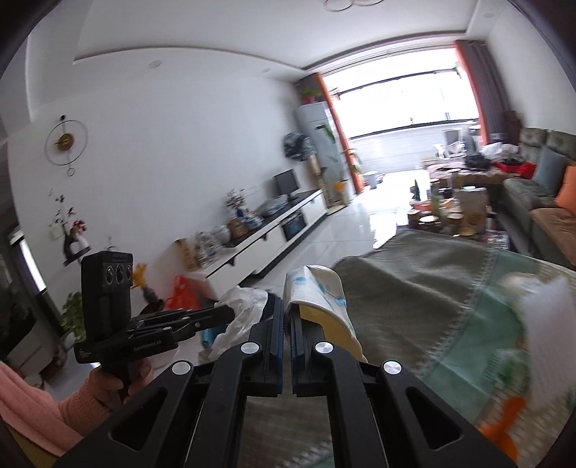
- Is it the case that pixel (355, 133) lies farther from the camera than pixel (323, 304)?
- Yes.
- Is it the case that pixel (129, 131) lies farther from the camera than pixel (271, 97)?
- No.
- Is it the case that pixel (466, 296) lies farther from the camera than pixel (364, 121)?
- No.
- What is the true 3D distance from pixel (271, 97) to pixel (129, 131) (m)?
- 2.21 metres.
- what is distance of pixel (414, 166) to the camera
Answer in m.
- 3.82 metres.
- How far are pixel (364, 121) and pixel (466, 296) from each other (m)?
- 5.07 metres.
